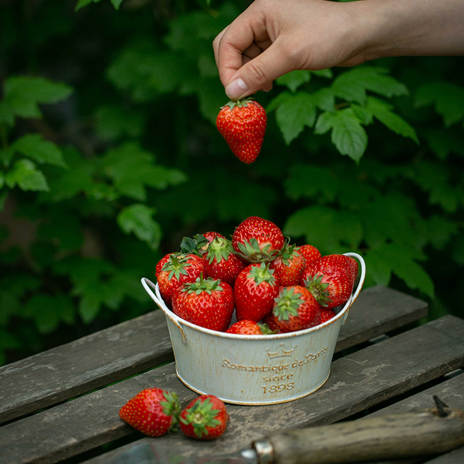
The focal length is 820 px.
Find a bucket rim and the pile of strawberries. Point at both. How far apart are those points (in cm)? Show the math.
Bucket rim: pixel (263, 337), depth ≈ 59.0 cm
Pile of strawberries: pixel (254, 281), depth ≈ 62.0 cm
Offset across the image ≈ 3.9 cm
Depth offset = 62.0 - 59.0 = 3.0 cm
Total distance = sqrt(offset across the image^2 + depth offset^2) = sqrt(3.9^2 + 3.0^2) = 4.9 cm
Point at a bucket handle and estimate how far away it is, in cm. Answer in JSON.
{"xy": [359, 283], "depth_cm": 65.5}
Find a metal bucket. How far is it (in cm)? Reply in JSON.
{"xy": [255, 357], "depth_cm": 60.5}
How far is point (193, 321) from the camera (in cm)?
61.6
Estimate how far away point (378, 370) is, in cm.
66.9
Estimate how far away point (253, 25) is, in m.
0.701
